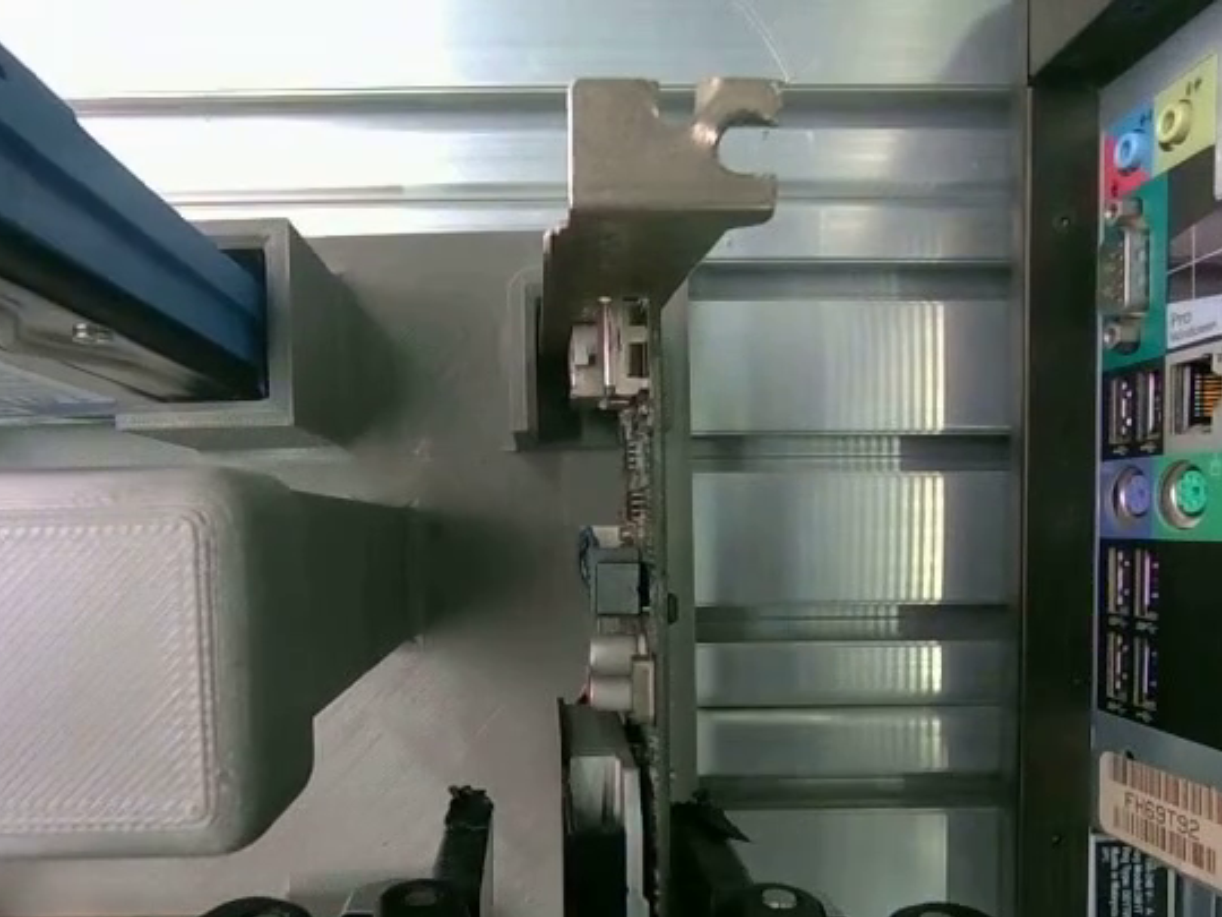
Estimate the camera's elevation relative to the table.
20.6 centimeters
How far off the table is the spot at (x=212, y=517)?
14.2 centimeters
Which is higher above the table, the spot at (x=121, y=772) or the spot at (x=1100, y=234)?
The spot at (x=121, y=772)
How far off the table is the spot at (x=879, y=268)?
0.0 centimeters
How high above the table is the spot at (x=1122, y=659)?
2.9 centimeters
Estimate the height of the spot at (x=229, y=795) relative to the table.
14.2 centimeters
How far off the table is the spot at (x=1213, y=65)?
5.0 centimeters
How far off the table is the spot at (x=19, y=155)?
11.2 centimeters
